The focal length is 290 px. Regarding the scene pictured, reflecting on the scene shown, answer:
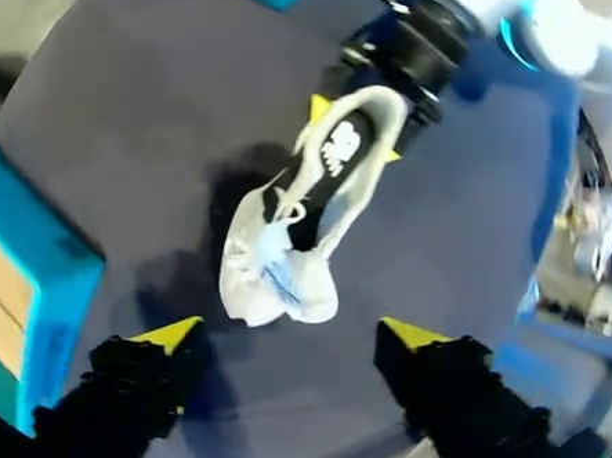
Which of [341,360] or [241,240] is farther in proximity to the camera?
[341,360]

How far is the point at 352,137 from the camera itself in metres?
0.32

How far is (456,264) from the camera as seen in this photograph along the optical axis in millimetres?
406

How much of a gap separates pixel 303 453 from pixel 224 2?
0.72 meters

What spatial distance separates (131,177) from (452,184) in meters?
0.44

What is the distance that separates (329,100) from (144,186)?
242 mm

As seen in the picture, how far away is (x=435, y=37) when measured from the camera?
195 millimetres

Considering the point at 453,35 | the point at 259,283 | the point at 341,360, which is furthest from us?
the point at 341,360

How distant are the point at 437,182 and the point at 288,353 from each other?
1.036 ft

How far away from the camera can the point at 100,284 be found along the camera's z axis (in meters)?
0.31

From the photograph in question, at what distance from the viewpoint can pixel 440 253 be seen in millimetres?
398

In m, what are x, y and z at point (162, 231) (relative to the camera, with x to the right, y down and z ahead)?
(-0.174, 0.004, 0.325)

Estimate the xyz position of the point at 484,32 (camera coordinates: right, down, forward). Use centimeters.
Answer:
(17.1, -18.0, 18.9)

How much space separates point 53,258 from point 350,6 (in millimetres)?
509

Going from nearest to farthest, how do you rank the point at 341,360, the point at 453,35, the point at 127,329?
the point at 453,35 < the point at 127,329 < the point at 341,360

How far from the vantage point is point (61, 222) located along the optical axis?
0.957 feet

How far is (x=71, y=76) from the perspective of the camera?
27.2 cm

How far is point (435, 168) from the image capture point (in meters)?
0.38

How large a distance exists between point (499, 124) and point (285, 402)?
56.6 centimetres

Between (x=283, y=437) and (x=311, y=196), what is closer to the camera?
(x=311, y=196)

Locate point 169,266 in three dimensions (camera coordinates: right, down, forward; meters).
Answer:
(-0.168, 0.049, 0.331)

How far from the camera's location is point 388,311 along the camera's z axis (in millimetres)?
392

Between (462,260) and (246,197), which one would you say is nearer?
(246,197)
